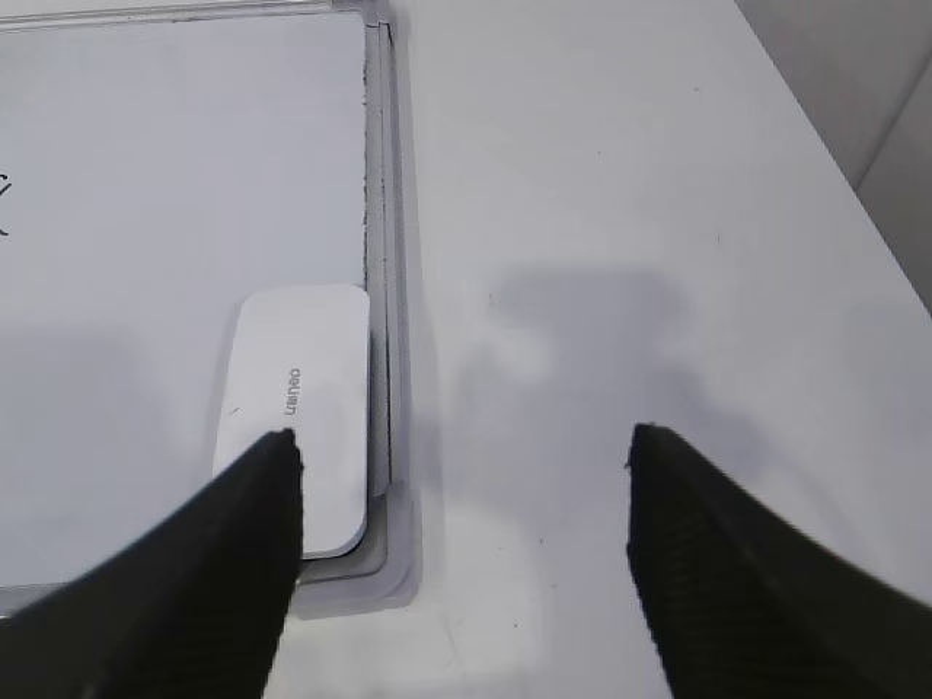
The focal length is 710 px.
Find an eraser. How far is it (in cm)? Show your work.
Location: (296, 415)
Opposite edges: (218, 419), (367, 422)
Apparent size = sqrt((367 - 218)**2 + (422 - 419)**2) = 149 px
Actual size ~ 6.2 cm
Distance from the camera = focal length * actual size / apparent size = 710 * 6.2 / 149 = 29.5 cm
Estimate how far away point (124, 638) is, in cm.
6.5
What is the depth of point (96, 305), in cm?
36.8
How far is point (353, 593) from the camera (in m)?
0.27
